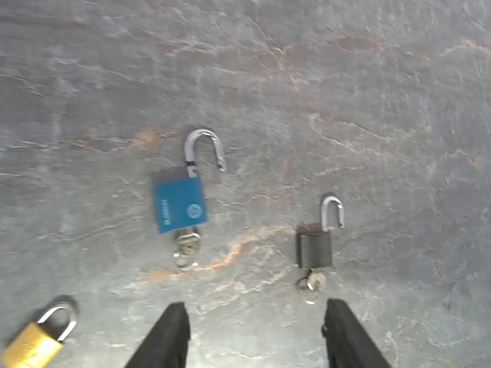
With only leftward moves allowed in the camera's view, which of the dark padlock at <313, 242> or the blue padlock at <181, 202> should be moved to close the gap between them?
=> The dark padlock
Does the brass padlock at <30, 352> come before or after the image centre in a left-to-right scan?
=> Before
Which of the image's two halves, right or left, should you print if you want the brass padlock at <30, 352> out of the print?
=> Right
Printed on a clear overhead transparency and flipped over, which side of the dark padlock at <313, 242> would the blue padlock at <181, 202> show up on, right or left?
=> Right
